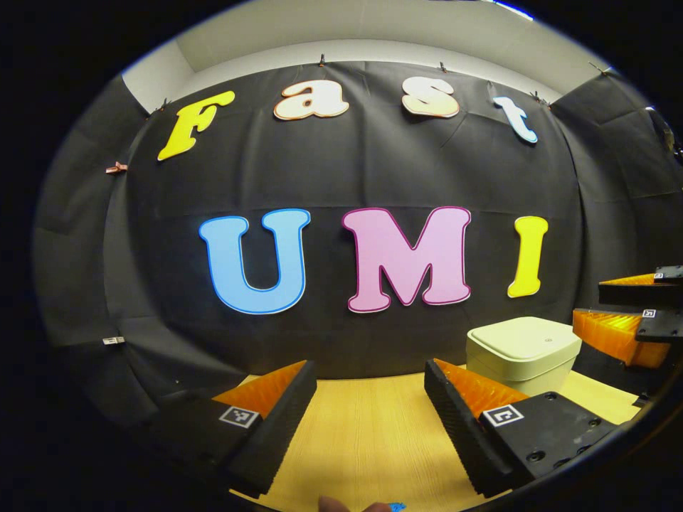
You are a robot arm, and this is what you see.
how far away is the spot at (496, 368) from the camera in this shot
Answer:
26.4 centimeters or so.
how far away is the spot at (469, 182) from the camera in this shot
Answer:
56.9 centimeters or so.
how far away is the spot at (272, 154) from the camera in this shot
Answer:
57.4 centimeters or so.
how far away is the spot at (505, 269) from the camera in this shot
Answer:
56.0 centimeters or so.
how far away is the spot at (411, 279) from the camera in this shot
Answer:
57.3 centimeters or so.
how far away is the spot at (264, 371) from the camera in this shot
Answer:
63.6 centimeters or so.
